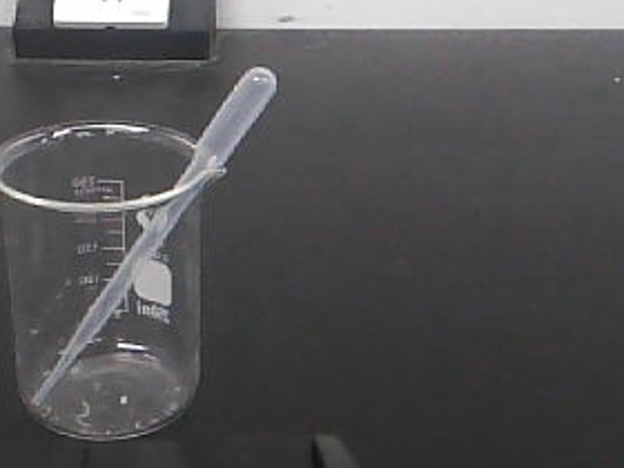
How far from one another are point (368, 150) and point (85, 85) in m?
0.22

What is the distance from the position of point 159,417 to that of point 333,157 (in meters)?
0.28

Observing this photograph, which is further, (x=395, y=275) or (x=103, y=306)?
(x=395, y=275)

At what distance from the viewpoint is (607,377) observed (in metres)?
0.44

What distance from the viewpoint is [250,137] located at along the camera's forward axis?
665 millimetres

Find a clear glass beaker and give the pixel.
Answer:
[96,286]

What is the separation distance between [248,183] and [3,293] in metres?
0.17

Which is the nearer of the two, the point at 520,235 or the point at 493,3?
the point at 520,235

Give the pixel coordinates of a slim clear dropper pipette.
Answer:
(166, 221)

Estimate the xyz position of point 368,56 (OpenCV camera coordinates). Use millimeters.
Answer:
(41, -131, 817)

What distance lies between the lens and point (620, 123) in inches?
27.71

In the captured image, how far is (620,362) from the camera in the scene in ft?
1.49

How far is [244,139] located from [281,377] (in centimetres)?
25.8

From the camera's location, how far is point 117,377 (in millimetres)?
381

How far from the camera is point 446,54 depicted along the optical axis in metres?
0.82

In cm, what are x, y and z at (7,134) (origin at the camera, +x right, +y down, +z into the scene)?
(-18.7, -6.1, 66.1)

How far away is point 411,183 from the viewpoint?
2.001 ft

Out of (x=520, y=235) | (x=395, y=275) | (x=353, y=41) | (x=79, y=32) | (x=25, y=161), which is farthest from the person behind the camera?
(x=353, y=41)

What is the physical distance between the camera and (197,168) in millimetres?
378
